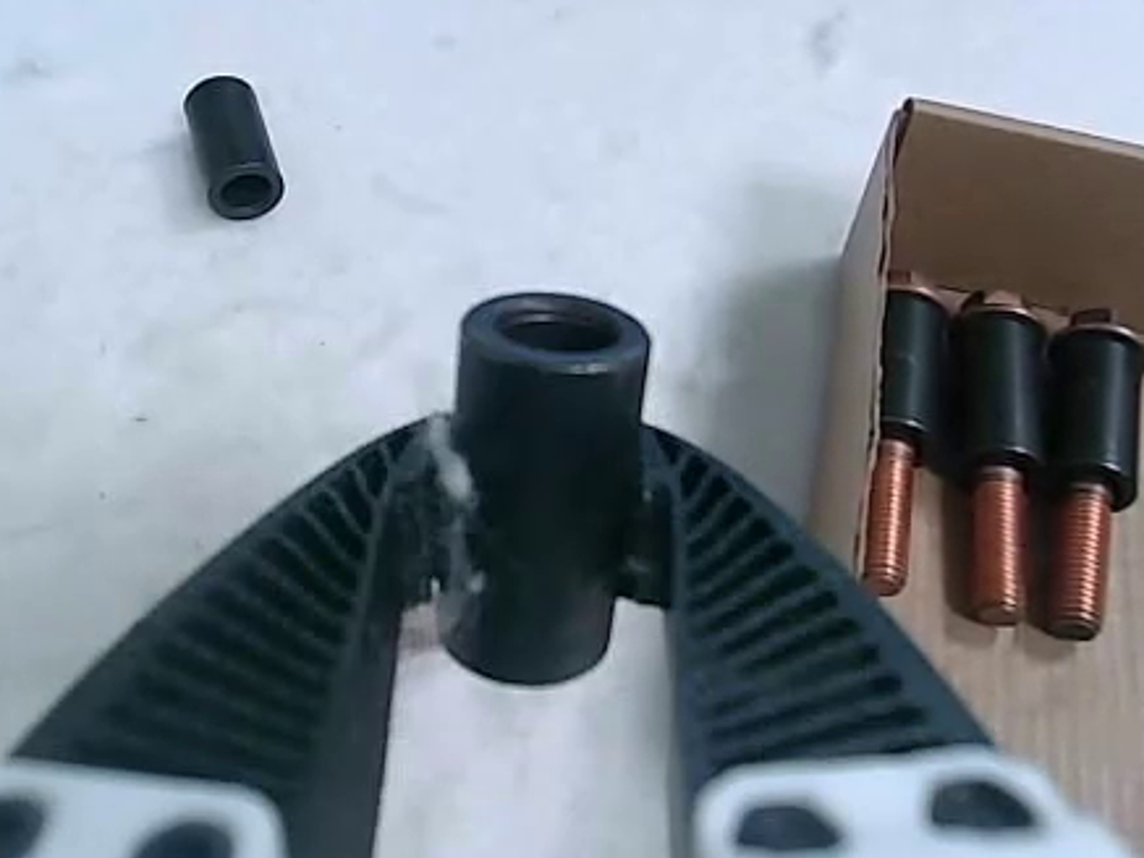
The held sleeve near (553, 377) is approximately 0.022 m in width.
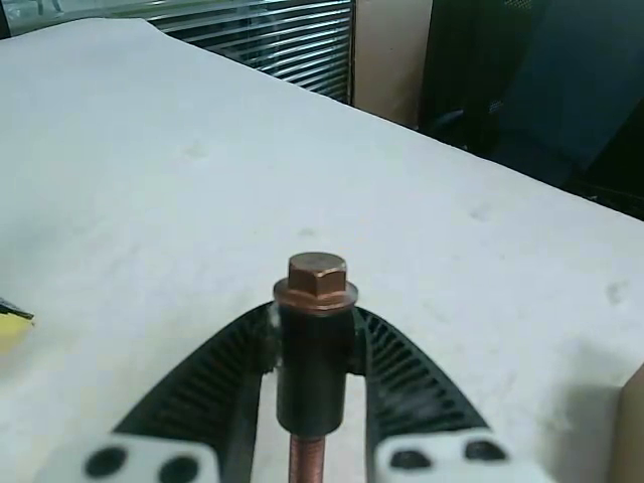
The black sleeve near (315, 372) is approximately 0.018 m in width.
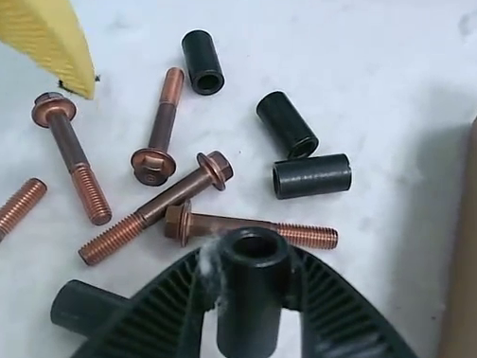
The sleeve near (249, 295) is approximately 0.028 m in width.
